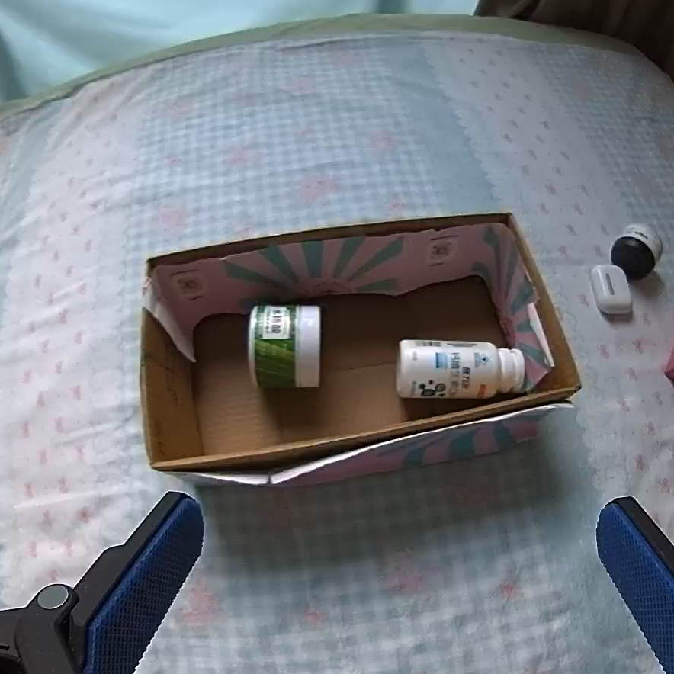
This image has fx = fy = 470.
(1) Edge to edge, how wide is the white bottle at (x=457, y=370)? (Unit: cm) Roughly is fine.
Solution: 5 cm.
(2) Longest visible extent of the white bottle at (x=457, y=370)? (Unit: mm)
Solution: 112 mm.
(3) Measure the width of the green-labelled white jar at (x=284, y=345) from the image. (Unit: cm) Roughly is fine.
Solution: 6 cm.
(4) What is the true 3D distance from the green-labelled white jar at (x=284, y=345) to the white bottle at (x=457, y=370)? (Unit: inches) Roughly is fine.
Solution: 6 in.
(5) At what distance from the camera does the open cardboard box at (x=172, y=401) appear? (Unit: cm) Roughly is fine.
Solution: 34 cm.
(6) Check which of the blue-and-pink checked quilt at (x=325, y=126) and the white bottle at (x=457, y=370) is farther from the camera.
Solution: The blue-and-pink checked quilt.
